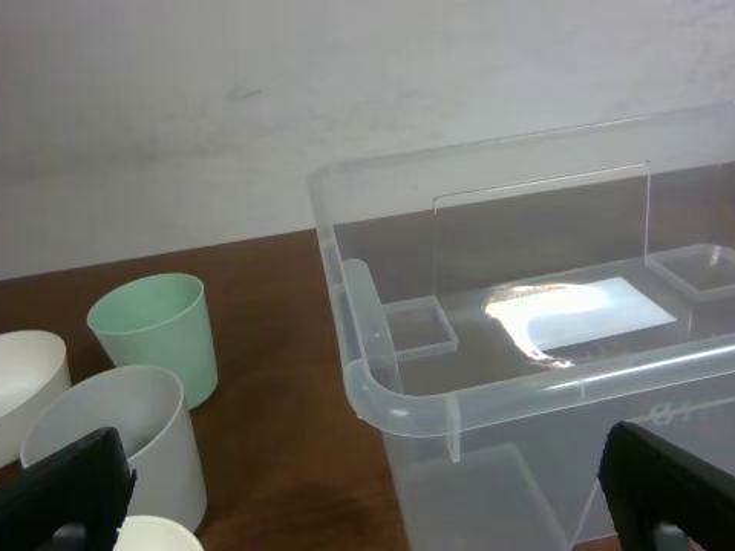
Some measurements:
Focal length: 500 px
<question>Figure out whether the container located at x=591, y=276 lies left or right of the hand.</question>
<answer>It's right for the container located at x=591, y=276.</answer>
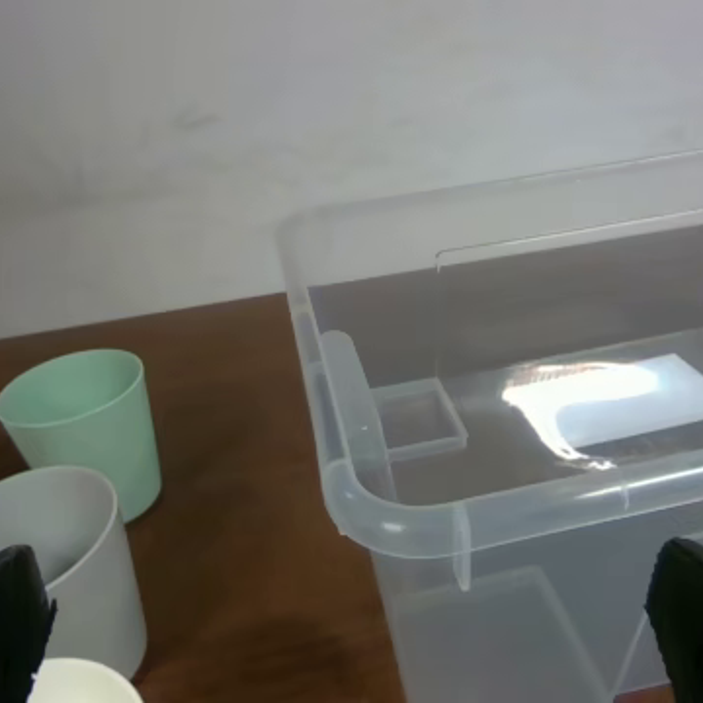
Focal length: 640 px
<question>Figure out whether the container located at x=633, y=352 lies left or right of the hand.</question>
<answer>It's right for the container located at x=633, y=352.</answer>
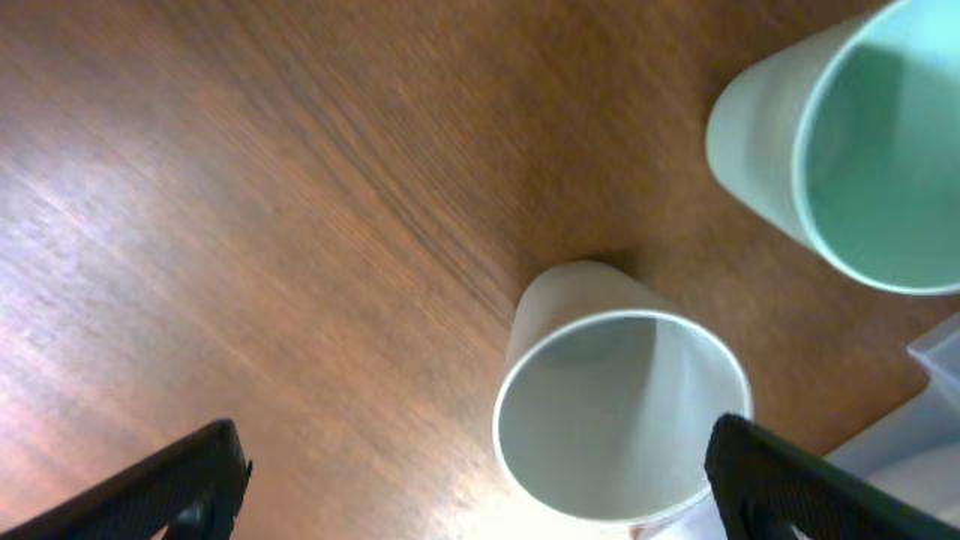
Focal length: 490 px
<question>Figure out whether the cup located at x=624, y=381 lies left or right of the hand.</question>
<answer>It's right for the cup located at x=624, y=381.</answer>
